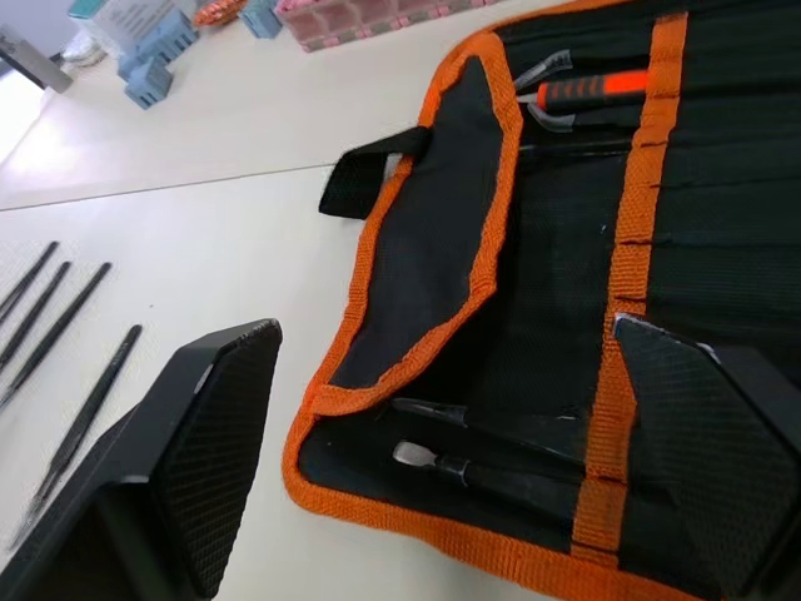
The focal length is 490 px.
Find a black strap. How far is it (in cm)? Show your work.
Position in the image: (357, 178)
Edge pixels: (329, 214), (404, 130)
Size in the image = √((404 − 329)² + (214 − 130)²) = 113 px
Actual size ≈ 5.0 cm
Depth = focal length × actual size ÷ size in the image = 490 × 5.0 ÷ 113 = 21.7 cm
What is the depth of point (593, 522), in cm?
11.3
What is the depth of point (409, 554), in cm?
13.6
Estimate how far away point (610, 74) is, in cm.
18.2
